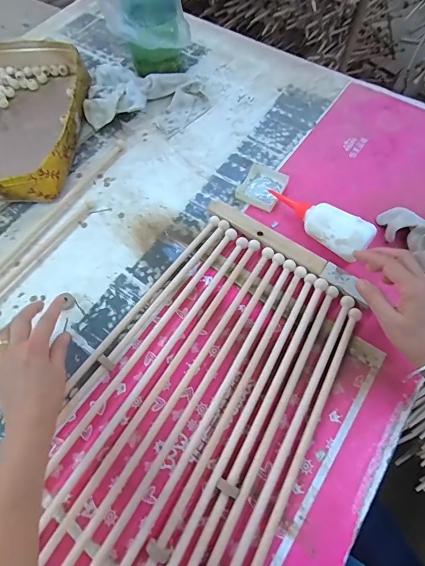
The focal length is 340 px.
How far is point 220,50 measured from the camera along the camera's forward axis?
30.50 inches

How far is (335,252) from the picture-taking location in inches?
20.29

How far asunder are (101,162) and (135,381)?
418 mm

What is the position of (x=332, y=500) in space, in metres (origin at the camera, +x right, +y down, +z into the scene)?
(0.139, 0.254, 0.392)

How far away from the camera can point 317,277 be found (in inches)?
19.77

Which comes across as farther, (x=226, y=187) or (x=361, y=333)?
(x=226, y=187)

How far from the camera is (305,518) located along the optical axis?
1.260 ft

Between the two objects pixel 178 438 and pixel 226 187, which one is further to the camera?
pixel 226 187

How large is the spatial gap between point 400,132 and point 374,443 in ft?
1.836

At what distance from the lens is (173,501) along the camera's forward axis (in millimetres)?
394

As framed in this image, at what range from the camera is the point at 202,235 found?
0.550 meters

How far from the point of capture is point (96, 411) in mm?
441

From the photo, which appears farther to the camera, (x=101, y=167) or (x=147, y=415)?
(x=101, y=167)

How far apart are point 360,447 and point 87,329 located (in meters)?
0.397

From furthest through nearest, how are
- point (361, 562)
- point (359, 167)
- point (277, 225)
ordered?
point (359, 167) → point (277, 225) → point (361, 562)

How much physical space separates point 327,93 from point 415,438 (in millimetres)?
683

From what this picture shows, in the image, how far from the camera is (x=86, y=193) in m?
0.601

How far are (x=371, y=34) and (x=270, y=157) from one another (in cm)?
125.7

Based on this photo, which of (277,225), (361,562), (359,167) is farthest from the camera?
(359,167)

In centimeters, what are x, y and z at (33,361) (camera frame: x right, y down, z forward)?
(-20.0, 8.8, 37.7)

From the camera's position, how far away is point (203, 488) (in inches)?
15.71

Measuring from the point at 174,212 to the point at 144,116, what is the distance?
246 millimetres

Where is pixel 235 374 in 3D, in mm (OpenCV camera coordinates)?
(31, 124, 458)
